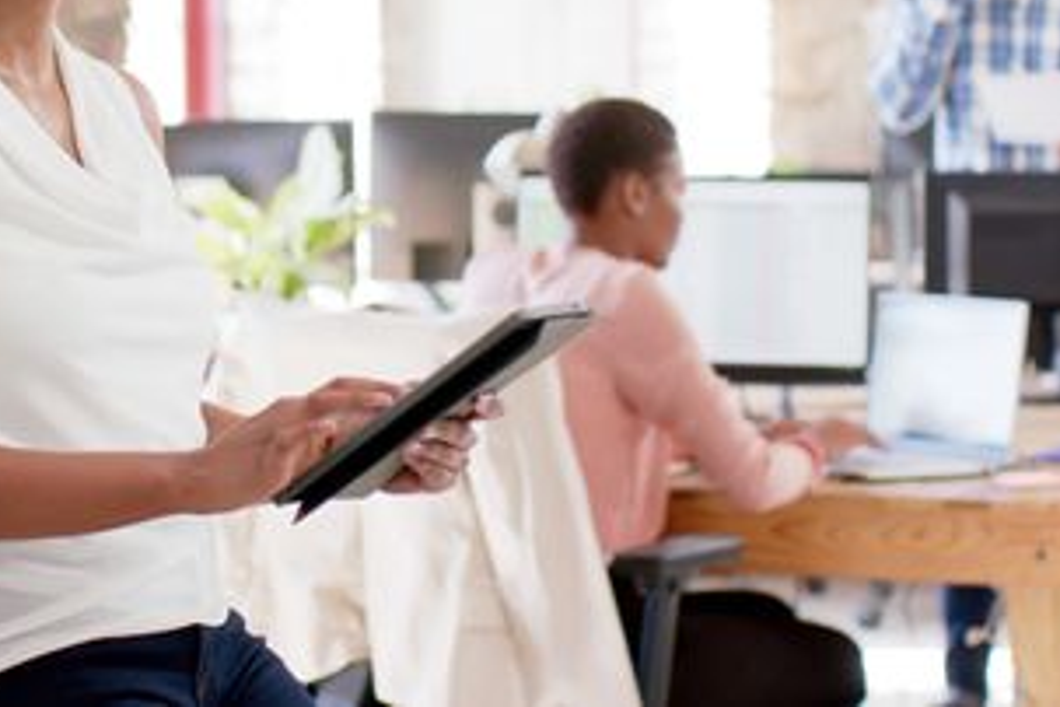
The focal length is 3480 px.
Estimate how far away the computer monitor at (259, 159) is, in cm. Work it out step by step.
Opposite edges: (166, 157), (351, 160)
Actual size ≈ 36.1 cm
Size in the image = √((351 - 166)² + (160 - 157)²) = 185 px
Depth = focal length × actual size / size in the image = 3480 × 36.1 / 185 = 679.1 cm
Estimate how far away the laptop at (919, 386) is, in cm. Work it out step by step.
Opposite edges: (833, 472), (1027, 304)
Actual size ≈ 36.5 cm
Size in the image = √((1027 - 833)² + (472 - 304)²) = 257 px
Depth = focal length × actual size / size in the image = 3480 × 36.5 / 257 = 494.2 cm
